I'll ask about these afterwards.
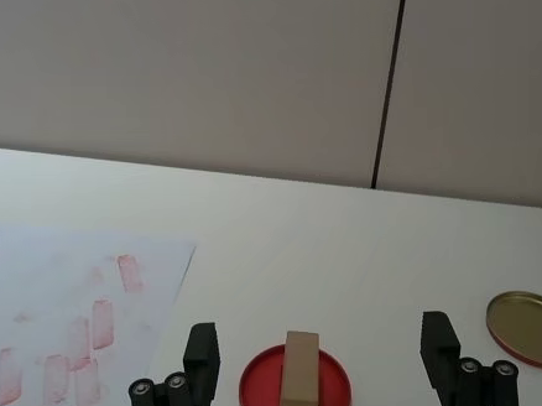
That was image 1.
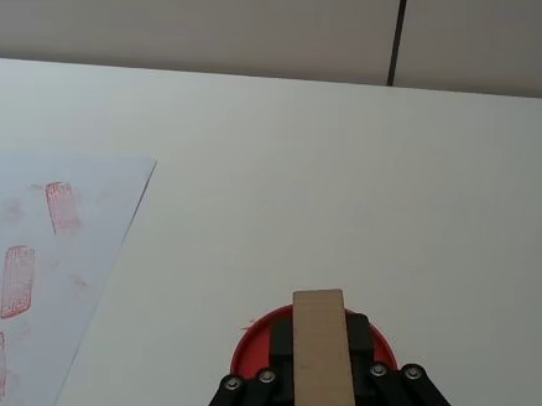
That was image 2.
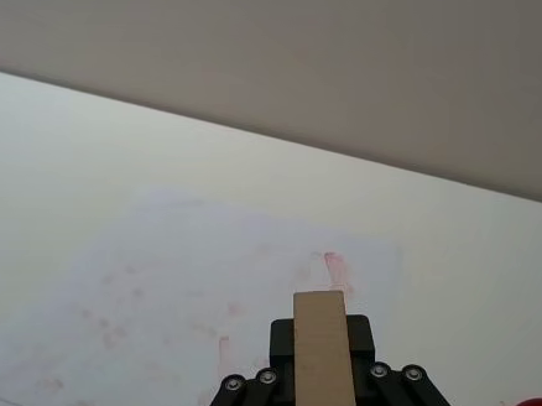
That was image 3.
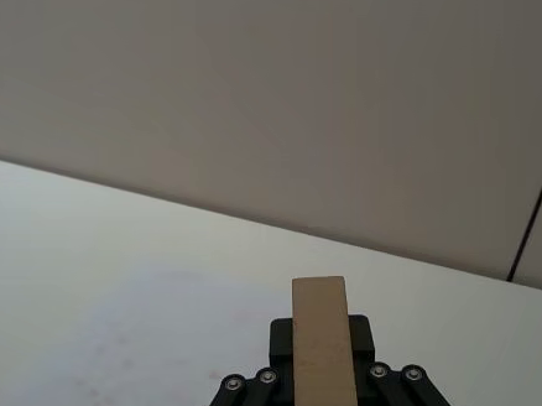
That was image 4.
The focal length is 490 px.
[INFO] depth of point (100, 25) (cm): 51.3
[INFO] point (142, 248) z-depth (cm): 49.0
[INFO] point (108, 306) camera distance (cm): 43.2
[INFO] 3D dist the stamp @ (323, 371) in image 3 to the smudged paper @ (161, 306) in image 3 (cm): 23.2
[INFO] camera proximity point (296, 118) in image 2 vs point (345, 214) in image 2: point (345, 214) in image 2
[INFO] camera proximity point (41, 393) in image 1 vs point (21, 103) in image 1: point (41, 393) in image 1
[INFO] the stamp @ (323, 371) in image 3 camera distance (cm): 14.2
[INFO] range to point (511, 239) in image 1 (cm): 46.2
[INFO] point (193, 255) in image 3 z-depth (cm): 38.9
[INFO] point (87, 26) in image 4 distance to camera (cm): 51.9
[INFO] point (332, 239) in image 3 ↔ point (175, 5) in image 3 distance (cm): 28.3
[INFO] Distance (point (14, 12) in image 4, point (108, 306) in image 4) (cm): 33.8
